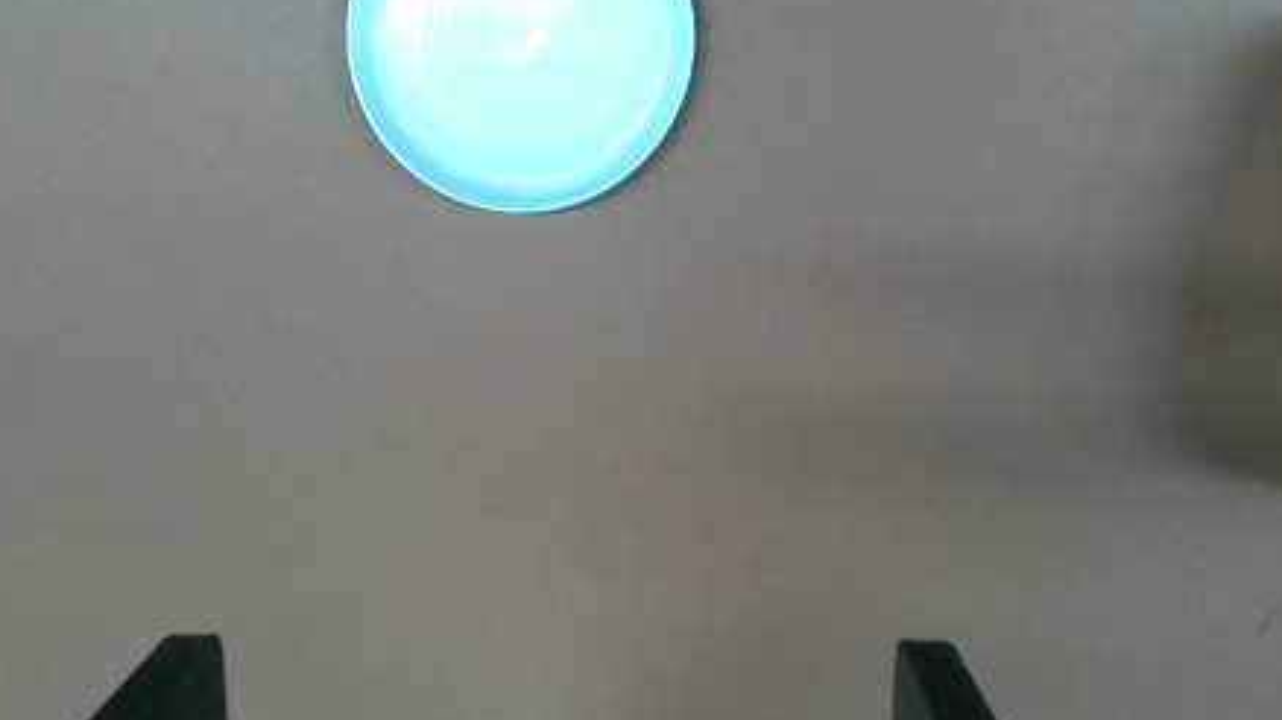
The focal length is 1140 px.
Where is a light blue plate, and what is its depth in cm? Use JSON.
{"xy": [519, 7], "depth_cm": 60.3}
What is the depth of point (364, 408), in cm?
65.2
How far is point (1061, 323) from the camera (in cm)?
62.8
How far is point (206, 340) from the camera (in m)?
0.650
